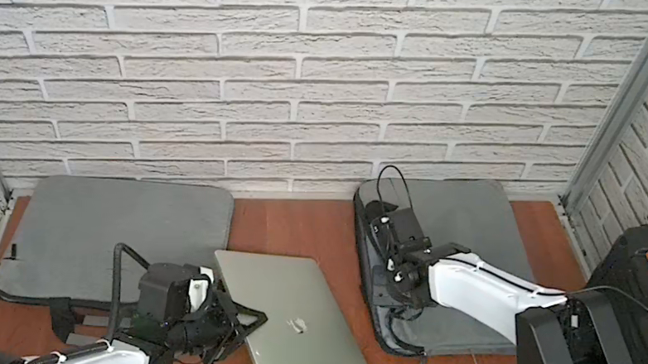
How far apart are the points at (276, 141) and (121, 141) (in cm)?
30.3
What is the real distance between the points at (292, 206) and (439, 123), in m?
0.325
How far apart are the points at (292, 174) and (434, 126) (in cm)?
29.1
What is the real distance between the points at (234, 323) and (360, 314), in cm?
30.0
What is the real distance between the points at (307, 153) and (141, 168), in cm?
33.8
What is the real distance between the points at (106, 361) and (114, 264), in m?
0.166
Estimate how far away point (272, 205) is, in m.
1.218
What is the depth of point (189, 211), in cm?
118.3
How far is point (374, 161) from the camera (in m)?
1.212
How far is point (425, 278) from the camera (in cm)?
75.4
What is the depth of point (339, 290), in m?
1.082
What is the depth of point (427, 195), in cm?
121.9
